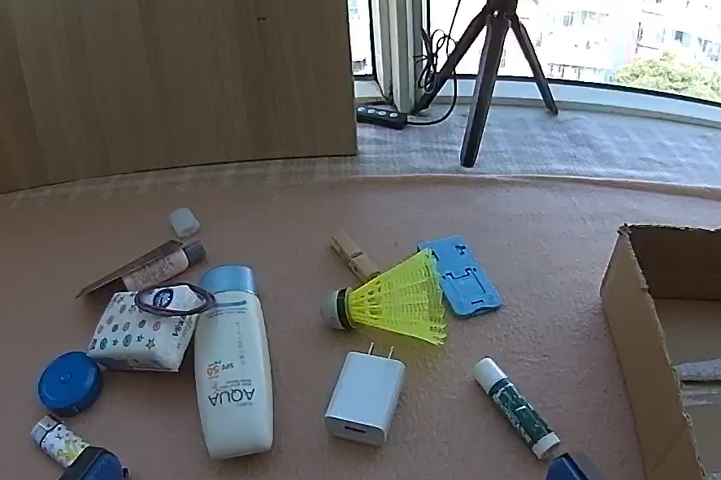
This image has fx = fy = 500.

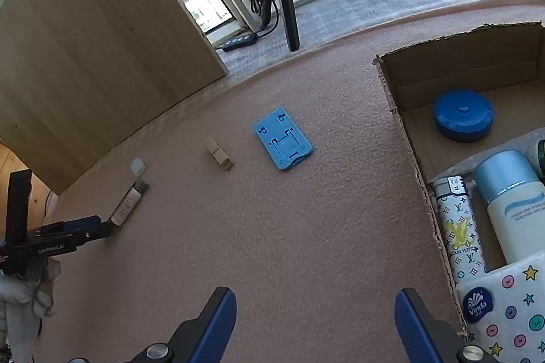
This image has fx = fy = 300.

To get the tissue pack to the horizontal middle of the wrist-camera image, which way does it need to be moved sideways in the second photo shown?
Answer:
left
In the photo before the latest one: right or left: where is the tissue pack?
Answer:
left
